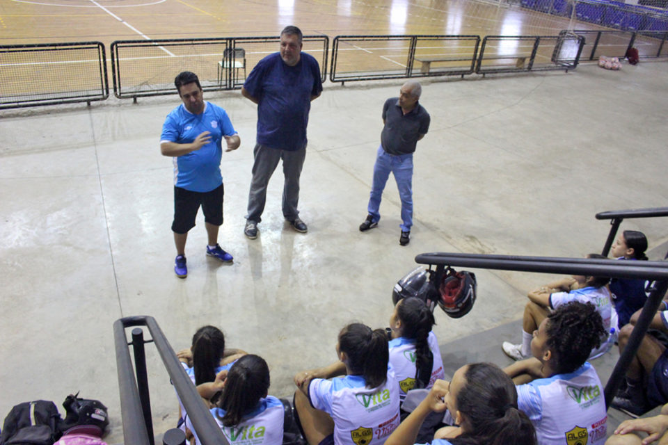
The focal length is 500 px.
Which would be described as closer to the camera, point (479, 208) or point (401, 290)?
point (401, 290)

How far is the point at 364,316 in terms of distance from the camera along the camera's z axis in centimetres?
443

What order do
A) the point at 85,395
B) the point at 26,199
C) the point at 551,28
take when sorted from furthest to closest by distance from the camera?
the point at 551,28 → the point at 26,199 → the point at 85,395

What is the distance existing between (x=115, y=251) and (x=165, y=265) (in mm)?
551

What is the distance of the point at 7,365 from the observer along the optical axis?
3.54 m

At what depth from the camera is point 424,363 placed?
9.50 ft

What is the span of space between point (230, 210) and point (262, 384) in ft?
12.2

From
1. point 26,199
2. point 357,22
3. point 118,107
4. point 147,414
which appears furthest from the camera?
point 357,22

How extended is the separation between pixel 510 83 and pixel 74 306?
11.8 m

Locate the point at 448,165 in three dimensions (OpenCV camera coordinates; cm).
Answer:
(177, -89, 766)

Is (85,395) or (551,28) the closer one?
(85,395)

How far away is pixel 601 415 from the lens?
2.51 meters

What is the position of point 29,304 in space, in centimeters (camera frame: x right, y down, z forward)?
(-254, 69, 414)

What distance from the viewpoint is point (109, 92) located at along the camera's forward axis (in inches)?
366

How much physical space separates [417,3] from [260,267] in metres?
31.1

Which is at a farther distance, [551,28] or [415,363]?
[551,28]

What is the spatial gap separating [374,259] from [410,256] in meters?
0.42

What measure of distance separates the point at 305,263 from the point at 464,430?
3.30 metres

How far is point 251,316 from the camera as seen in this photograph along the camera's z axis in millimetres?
4305

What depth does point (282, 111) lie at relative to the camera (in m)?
4.87

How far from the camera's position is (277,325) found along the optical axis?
4227 mm

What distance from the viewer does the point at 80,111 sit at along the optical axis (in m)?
8.20

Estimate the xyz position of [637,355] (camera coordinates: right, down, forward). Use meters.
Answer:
(2.00, 0.88, 3.26)
